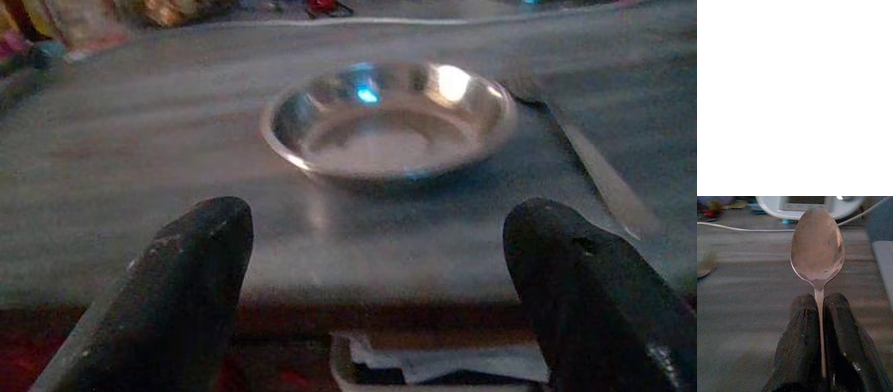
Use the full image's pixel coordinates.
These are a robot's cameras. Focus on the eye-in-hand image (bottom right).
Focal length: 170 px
Estimate how far the surface at (715, 267) lies from the metal spoon at (817, 249) in the physical scene. A rough figure will do. Write numbers in words.
Nine inches.
What's the depth of the surface at (723, 333) in this frame? A rough figure will do. Write numbers in words.
Seven inches.
Determine whether the metal spoon at (817, 249) is positioned at a distance of less than 12 inches from the camera. Answer yes or no.
Yes.
What depth would a depth sensor at the camera report for the surface at (885, 301)? A rough figure will do. Write numbers in words.
Seven inches.
I need the actual distance from the surface at (885, 301) to the surface at (723, 333), not the on-screen one. A rough figure will do. Write numbers in words.
Seven inches.
